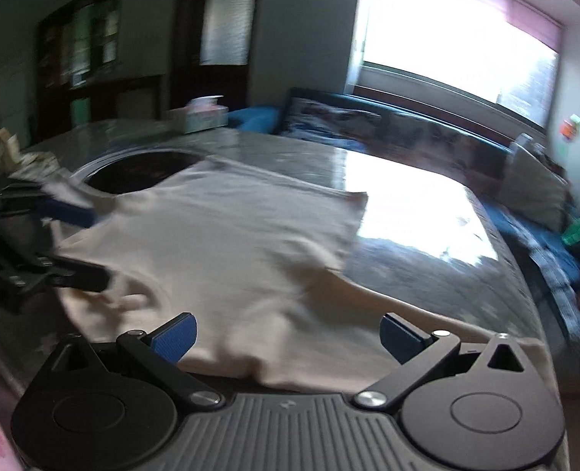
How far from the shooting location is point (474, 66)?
6.366 ft

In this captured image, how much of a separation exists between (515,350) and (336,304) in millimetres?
162

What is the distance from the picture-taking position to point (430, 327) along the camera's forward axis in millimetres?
205

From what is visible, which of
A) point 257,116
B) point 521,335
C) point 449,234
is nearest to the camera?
point 521,335

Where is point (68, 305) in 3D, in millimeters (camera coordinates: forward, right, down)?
(165, -170, 51)

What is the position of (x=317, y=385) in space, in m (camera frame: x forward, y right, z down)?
(0.158, 0.017, 0.092)

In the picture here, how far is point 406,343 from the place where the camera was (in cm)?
10.7

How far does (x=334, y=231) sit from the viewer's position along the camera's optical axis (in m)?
0.314

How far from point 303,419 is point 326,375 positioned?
5.27 inches

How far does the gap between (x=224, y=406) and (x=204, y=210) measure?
0.970 feet

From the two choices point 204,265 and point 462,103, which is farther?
point 462,103

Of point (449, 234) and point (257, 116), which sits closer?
point (449, 234)

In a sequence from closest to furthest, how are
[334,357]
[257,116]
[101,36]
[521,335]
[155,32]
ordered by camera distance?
[334,357] < [521,335] < [257,116] < [155,32] < [101,36]

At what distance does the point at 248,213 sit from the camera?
33.0 centimetres

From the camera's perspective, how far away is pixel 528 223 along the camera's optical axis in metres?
1.357

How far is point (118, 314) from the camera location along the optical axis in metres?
0.181

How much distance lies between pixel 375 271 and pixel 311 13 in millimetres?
2160

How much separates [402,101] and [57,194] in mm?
2410

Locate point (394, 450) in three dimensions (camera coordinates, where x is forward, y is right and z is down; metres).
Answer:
(0.036, 0.018, 0.037)

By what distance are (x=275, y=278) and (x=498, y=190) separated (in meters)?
2.044

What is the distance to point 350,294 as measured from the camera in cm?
22.0

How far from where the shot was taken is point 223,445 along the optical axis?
3.8 centimetres
